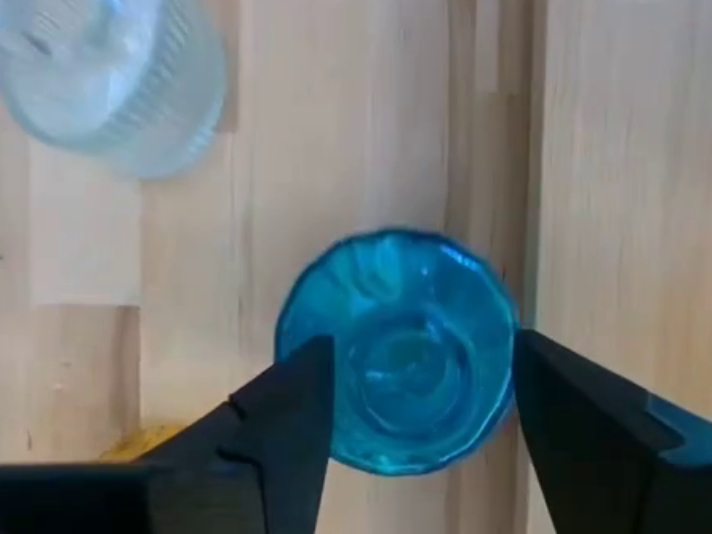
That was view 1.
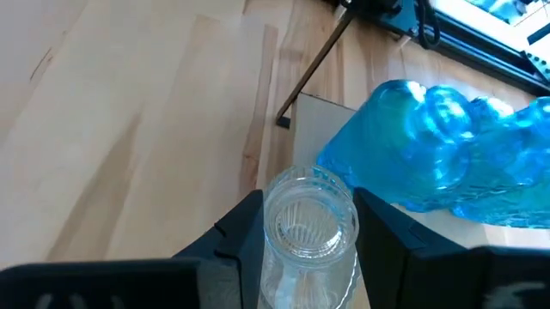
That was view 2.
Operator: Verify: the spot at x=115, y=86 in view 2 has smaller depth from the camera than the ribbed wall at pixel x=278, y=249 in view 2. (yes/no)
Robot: no
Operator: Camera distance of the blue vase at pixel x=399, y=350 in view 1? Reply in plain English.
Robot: About 4.4 inches.
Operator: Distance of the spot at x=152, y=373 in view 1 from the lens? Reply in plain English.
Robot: That's 8.3 inches.
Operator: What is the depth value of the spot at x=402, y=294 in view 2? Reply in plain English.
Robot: About 2.5 inches from the camera.
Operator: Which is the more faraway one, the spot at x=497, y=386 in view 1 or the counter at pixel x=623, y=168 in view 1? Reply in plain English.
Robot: The farther one is the counter at pixel x=623, y=168 in view 1.
